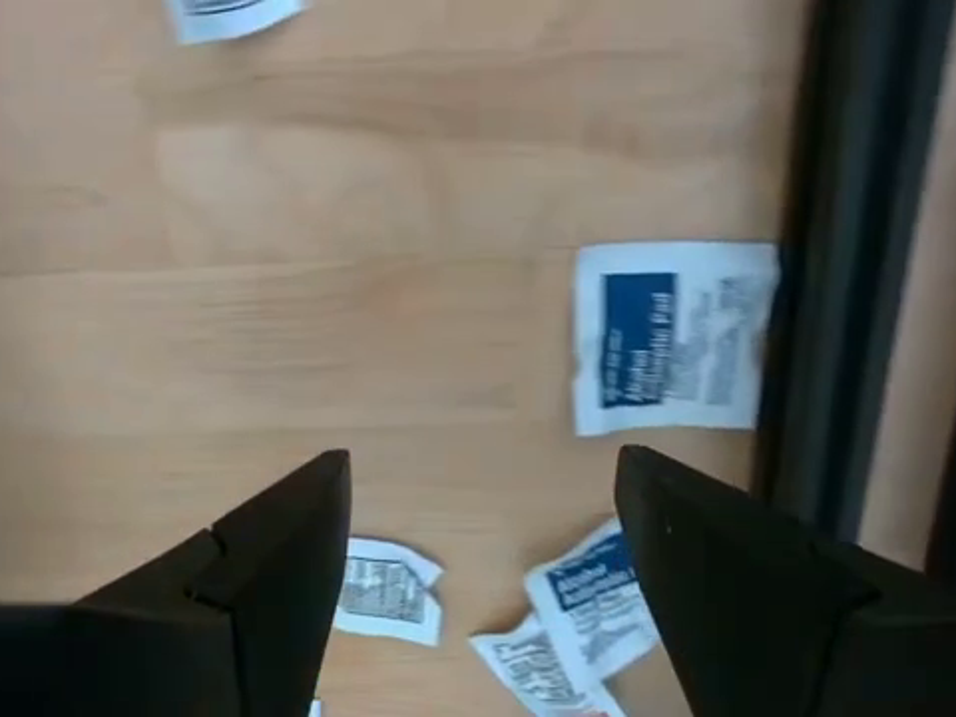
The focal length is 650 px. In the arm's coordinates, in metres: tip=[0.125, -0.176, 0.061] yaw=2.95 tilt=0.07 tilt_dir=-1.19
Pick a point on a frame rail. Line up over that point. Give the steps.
Frame rail: at (857, 259)
Spot straight below the gripper: (468, 361)
Error right in the image ≈ 0.088 m
Error up in the image ≈ 0.028 m
Image right, in the arm's axes = (cos(yaw), sin(yaw)) = (cos(2.95), sin(2.95)) = (-0.982, 0.190)
Image up, in the arm's axes = (-sin(yaw), cos(yaw)) = (-0.190, -0.982)
Move = error right × image right + error up × image up = 0.088 × (-0.982, 0.190) + 0.028 × (-0.190, -0.982) = (-0.092, -0.011) m
Goal = tip + move = (0.125, -0.176) + (-0.092, -0.011) = (0.033, -0.187) m
Length of the move = √((-0.092)² + (-0.011)²) = 0.093 m
Lined up already (within 0.02 m)? 0.093 ≥ 0.02, so no
